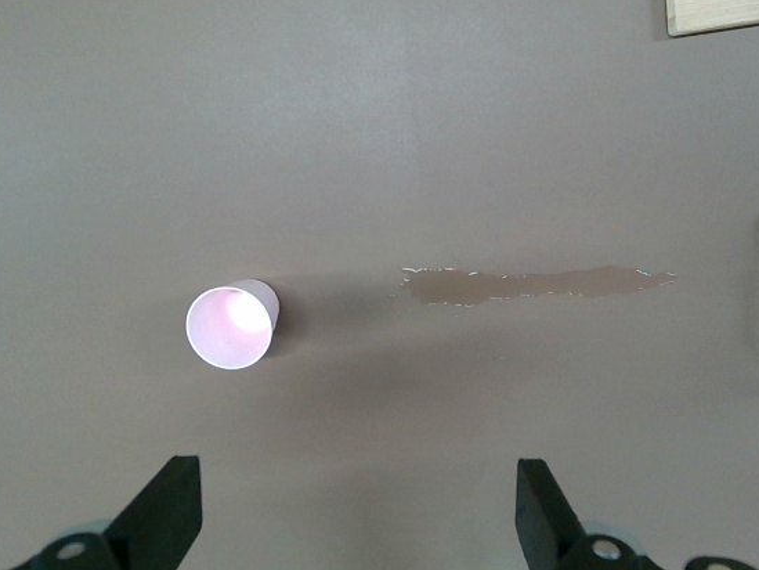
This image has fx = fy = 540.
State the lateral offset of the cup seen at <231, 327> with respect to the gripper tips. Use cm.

16 centimeters left

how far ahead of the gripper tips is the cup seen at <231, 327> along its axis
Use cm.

37 centimeters

